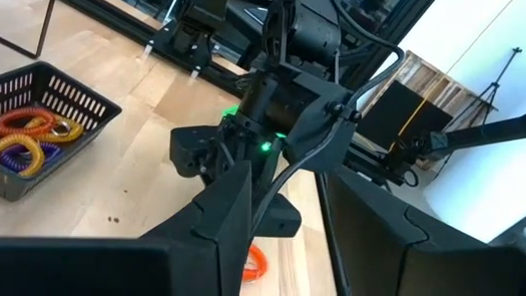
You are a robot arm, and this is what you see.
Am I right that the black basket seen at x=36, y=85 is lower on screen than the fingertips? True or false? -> false
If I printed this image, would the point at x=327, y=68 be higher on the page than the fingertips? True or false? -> true
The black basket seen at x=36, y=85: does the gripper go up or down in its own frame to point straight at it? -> down
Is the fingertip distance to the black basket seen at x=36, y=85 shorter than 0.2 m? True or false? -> false
